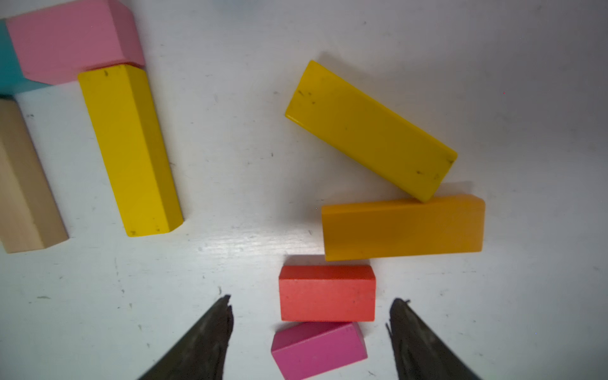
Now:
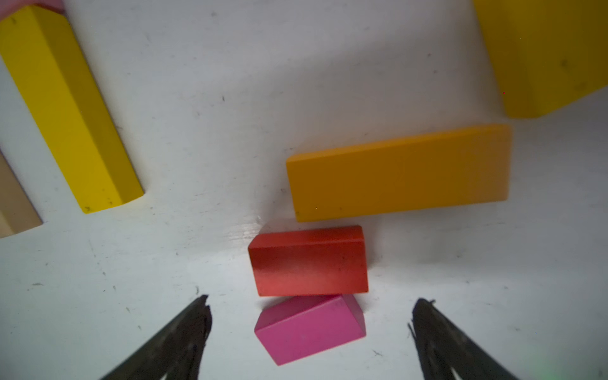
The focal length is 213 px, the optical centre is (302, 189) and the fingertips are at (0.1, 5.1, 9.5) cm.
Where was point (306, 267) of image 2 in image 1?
[326, 298]
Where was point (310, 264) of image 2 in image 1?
[330, 295]
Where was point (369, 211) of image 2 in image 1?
[380, 255]
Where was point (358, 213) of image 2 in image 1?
[372, 256]
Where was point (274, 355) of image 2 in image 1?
[286, 373]
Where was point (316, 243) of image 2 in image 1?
[337, 278]
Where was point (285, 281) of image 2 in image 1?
[306, 308]
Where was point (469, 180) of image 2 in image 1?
[456, 239]
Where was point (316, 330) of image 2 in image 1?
[327, 352]
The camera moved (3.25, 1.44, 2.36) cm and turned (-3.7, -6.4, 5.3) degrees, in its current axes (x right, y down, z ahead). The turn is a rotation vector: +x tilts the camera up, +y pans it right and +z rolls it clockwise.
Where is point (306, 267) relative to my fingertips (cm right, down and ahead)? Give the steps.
Same point in image 1: (326, 298)
Lens distortion: small
Corrected for the turn = (326, 298) rotated by (3.7, 6.4, -5.3) degrees = (359, 280)
Disparity in x = 359 - 306 = 53 px
Pixels from centre = 359 - 302 = 57 px
Depth = (focal length * move right - pixels from centre * move ahead) / disparity = (213 * 3.25 - 57 * 2.36) / 53 = (692.25 - 134.52) / 53 = 557.73 / 53 = 10.5 cm
Right of the camera ~ 0.2 cm
Down from the camera ~ 3.6 cm
From the fingertips = (right, down, depth) - fingertips = (0.2, 3.6, 10.5) - (0.1, 5.1, 9.5) = (0.1, -1.5, 1.0) cm
Is that point where the fingertips would close? no
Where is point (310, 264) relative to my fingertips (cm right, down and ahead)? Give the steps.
Same point in image 1: (330, 295)
Lens distortion: small
Corrected for the turn = (330, 295) rotated by (3.7, 6.4, -5.3) degrees = (363, 277)
Disparity in x = 363 - 310 = 53 px
Pixels from centre = 363 - 302 = 61 px
Depth = (focal length * move right - pixels from centre * move ahead) / disparity = (213 * 3.25 - 61 * 2.36) / 53 = (692.25 - 143.96) / 53 = 548.29 / 53 = 10.3 cm
Right of the camera ~ 0.4 cm
Down from the camera ~ 3.4 cm
From the fingertips = (right, down, depth) - fingertips = (0.4, 3.4, 10.3) - (0.1, 5.1, 9.5) = (0.3, -1.7, 0.8) cm
Is that point where the fingertips would close? maybe
